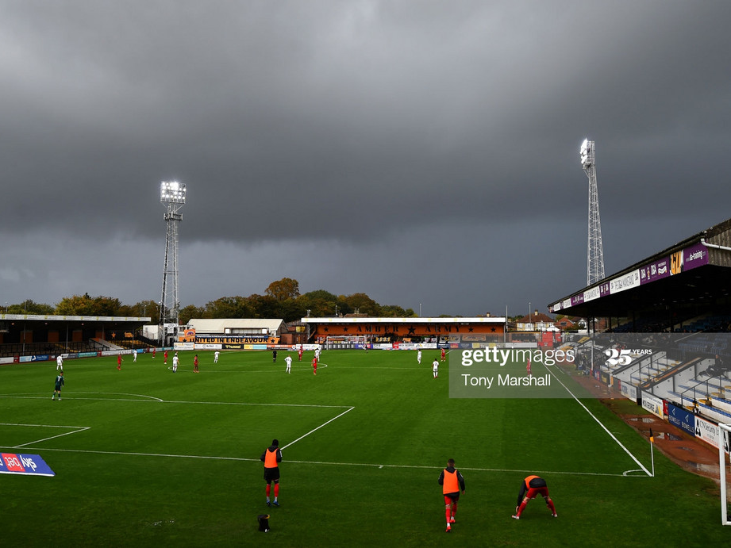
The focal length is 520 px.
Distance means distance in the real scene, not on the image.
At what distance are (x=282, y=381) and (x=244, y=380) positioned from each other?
2.93 meters

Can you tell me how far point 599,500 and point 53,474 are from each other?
1370 cm

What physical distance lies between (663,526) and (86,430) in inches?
760

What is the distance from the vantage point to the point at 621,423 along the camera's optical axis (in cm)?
2221

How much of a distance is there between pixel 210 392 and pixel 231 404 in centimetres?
553

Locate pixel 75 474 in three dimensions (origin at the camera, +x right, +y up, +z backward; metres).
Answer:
(-7.90, -5.46, -13.96)

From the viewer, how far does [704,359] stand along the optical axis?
83.5ft

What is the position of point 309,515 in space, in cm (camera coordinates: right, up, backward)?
(-119, -510, -1103)

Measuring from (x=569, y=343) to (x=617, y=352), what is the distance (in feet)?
68.3

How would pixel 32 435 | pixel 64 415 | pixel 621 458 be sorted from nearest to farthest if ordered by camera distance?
pixel 621 458
pixel 32 435
pixel 64 415

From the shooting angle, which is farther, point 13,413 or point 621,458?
point 13,413

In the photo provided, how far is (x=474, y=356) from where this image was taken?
42422mm

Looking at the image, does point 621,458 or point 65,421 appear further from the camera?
point 65,421

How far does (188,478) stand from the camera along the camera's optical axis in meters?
13.7

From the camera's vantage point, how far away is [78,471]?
1429cm

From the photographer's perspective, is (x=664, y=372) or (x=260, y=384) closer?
(x=664, y=372)

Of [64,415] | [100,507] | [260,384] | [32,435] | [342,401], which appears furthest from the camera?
[260,384]

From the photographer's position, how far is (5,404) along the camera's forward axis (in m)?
26.4

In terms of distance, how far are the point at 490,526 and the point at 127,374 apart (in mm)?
39181

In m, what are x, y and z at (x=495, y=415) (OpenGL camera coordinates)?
(5.71, -6.28, -23.32)

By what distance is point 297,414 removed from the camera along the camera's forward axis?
939 inches

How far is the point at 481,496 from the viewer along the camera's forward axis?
1248 centimetres

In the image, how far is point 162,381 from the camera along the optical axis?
37.5 meters
